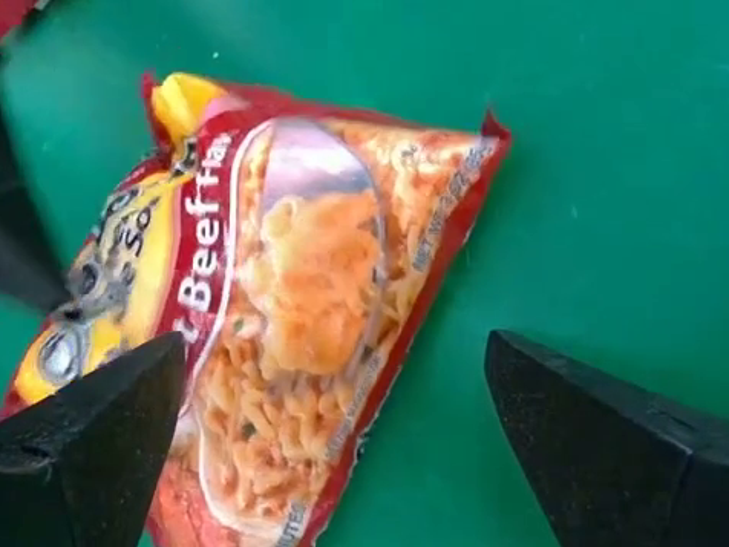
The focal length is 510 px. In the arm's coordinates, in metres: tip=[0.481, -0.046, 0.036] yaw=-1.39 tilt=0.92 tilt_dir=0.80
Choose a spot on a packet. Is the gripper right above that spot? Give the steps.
Packet: at (277, 238)
Spot straight below the gripper: (368, 368)
Offset right in the picture ≈ -0.012 m
Offset up in the picture ≈ 0.029 m
Picture right, in the arm's axes = (cos(yaw), sin(yaw)) = (cos(-1.39), sin(-1.39)) = (0.180, -0.984)
Picture up, in the arm's axes = (-sin(yaw), cos(yaw)) = (0.984, 0.180)
Move = offset right × picture right + offset up × picture up = -0.012 × (0.180, -0.984) + 0.029 × (0.984, 0.180) = (0.026, 0.017) m
Goal = tip + move = (0.481, -0.046) + (0.026, 0.017) = (0.507, -0.029) m
Distance to move = √(0.026² + 0.017²) = 0.031 m
Lined up (within 0.02 m)? 0.031 ≥ 0.02, so no
